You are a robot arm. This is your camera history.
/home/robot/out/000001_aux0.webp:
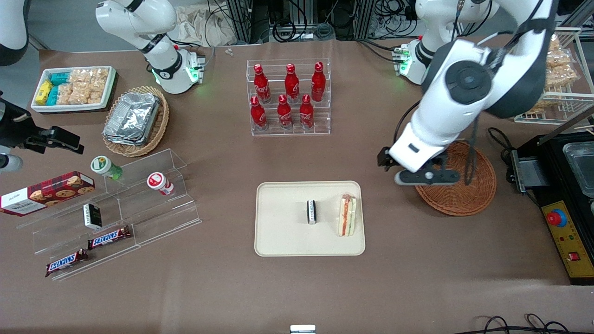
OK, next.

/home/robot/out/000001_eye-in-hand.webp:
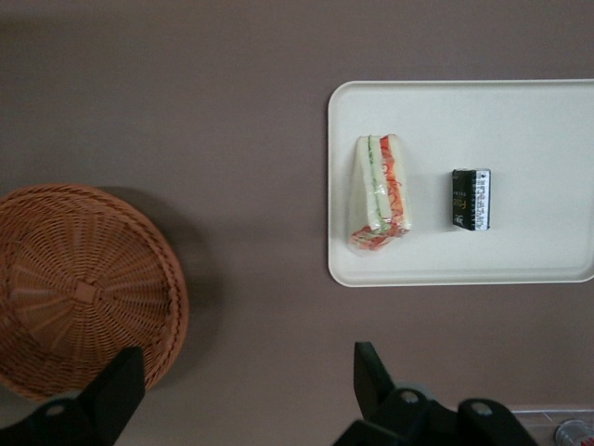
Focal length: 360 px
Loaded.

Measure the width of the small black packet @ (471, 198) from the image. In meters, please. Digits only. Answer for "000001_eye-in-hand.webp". 0.045
